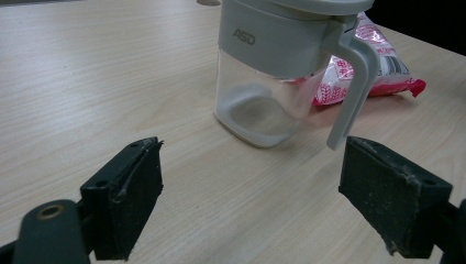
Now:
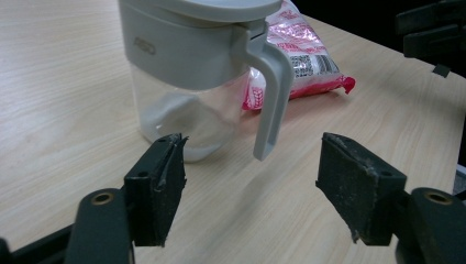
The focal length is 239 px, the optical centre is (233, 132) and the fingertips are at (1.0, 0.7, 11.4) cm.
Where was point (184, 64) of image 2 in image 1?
[278, 53]
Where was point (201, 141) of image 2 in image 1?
[272, 129]
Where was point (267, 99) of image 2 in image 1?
[352, 89]
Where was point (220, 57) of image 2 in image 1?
[312, 49]
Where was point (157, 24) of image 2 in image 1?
[262, 17]
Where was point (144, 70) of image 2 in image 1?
[237, 59]
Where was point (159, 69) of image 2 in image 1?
[255, 58]
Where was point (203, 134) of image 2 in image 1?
[274, 123]
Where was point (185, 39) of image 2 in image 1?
[285, 30]
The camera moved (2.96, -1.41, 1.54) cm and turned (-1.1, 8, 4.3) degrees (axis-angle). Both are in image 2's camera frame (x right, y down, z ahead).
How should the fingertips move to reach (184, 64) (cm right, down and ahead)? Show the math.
Match in image 1: (278, 53)
Lens distortion: small
With the camera's turn undone = (278, 53) rotated by (1.1, -8, -4.3) degrees = (238, 47)
Parallax in x = 238 - 184 = 54 px
Pixels from centre = 238 - 233 = 5 px
Depth = (focal length · move right - pixels from centre · move ahead) / parallax = (239 · 2.96 - 5 · 1.54) / 54 = (707.44 - 7.7) / 54 = 699.74 / 54 = 13.0 cm
Right of the camera = (x - centre x) · depth / focal length = (184 - 233) · 13.0 / 239 = -2.7 cm
Down from the camera = (y - centre y) · depth / focal length = (64 - 132) · 13.0 / 239 = -3.7 cm
Offset = (right, down, depth) - fingertips = (-2.7, -3.7, 13.0) - (1.0, 0.7, 11.4) = (-3.7, -4.4, 1.6) cm
Between the fingers? no
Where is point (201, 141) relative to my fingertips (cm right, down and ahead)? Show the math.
Match in image 1: (272, 129)
Lens distortion: small
With the camera's turn undone = (272, 129) rotated by (1.1, -8, -4.3) degrees = (238, 123)
Parallax in x = 238 - 201 = 37 px
Pixels from centre = 238 - 233 = 5 px
Depth = (focal length · move right - pixels from centre · move ahead) / parallax = (239 · 2.96 - 5 · 1.54) / 37 = (707.44 - 7.7) / 37 = 699.74 / 37 = 18.9 cm
Right of the camera = (x - centre x) · depth / focal length = (201 - 233) · 18.9 / 239 = -2.5 cm
Down from the camera = (y - centre y) · depth / focal length = (141 - 132) · 18.9 / 239 = 0.7 cm
Offset = (right, down, depth) - fingertips = (-2.5, 0.7, 18.9) - (1.0, 0.7, 11.4) = (-3.5, 0.0, 7.5) cm
Between the fingers? no
